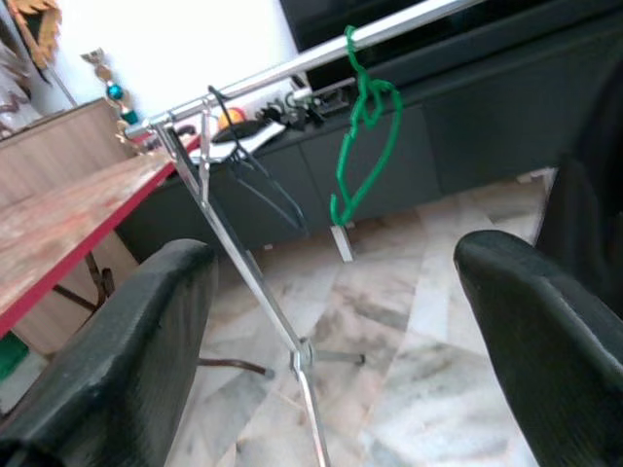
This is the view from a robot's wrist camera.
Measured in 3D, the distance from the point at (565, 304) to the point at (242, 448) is 112.9 cm.
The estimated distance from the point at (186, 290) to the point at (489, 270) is 6.4 cm.
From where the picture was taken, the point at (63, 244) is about 62.5 cm away.
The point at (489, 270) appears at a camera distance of 8.6 cm.
